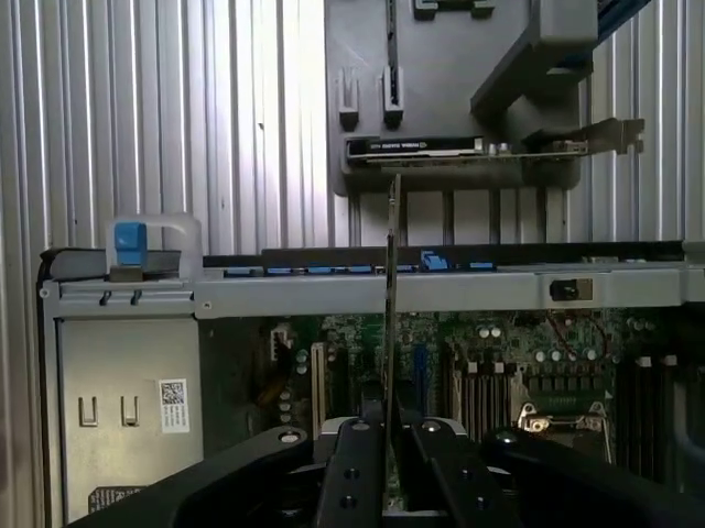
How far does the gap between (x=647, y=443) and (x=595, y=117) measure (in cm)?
27.4

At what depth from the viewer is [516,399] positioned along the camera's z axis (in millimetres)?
350

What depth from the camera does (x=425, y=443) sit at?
3.98 inches

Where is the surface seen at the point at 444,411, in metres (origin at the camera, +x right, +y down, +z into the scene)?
(0.075, 0.116, 0.349)

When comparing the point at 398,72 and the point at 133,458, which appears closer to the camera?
the point at 133,458

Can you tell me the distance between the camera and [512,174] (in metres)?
0.36

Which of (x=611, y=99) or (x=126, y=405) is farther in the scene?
(x=611, y=99)

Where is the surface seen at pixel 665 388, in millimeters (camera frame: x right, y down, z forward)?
(255, 97, 347)

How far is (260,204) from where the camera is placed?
14.22 inches

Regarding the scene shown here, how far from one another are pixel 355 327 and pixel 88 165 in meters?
0.26

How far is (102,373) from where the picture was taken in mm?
202

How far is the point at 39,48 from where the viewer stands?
0.36 metres

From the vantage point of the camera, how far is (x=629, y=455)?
13.71 inches

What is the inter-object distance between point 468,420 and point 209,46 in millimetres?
375

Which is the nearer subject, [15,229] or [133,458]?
[133,458]

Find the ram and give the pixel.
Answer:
(391, 276)

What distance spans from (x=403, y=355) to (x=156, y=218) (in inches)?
8.35

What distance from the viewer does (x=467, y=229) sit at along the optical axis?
365 millimetres
